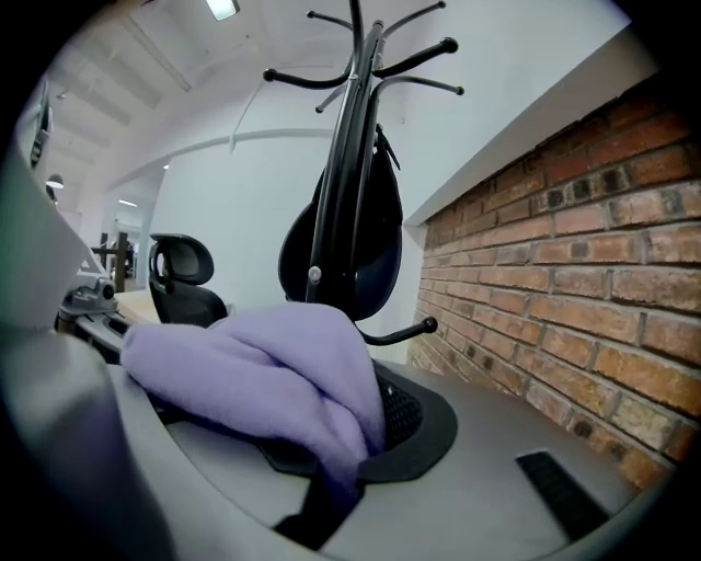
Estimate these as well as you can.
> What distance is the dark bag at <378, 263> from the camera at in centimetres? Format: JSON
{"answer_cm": 18.0}
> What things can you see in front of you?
A black coat stand with a dark item hanging on it, purple fabric, a black office chair, a white wall and a brick wall.
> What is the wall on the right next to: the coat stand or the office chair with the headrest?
The coat stand
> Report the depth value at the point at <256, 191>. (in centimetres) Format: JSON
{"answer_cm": 105.1}
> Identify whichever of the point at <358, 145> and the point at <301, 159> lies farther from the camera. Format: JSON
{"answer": "point at <301, 159>"}
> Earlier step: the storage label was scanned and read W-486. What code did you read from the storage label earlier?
W-486
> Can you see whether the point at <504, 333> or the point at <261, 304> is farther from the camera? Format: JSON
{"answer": "point at <261, 304>"}
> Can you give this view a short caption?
Coat stand in an office corner
